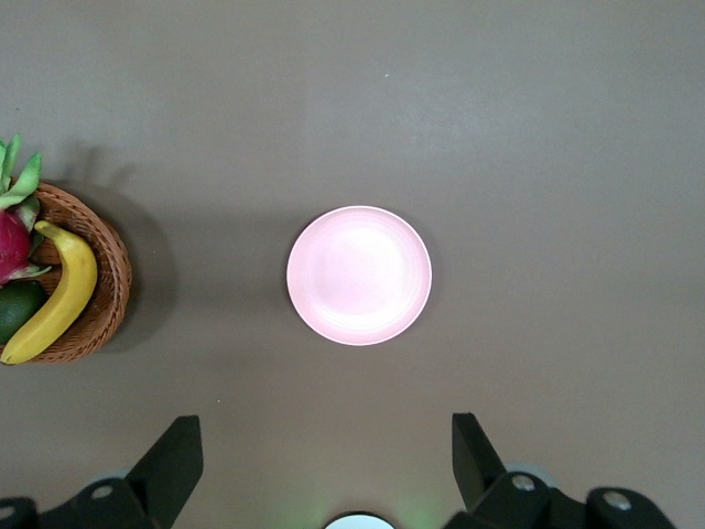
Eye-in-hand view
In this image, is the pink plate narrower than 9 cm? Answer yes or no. No
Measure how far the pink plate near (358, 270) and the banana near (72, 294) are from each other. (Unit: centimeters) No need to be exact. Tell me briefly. Around 38 cm.
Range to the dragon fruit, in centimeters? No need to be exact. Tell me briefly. Depth: 51 cm.
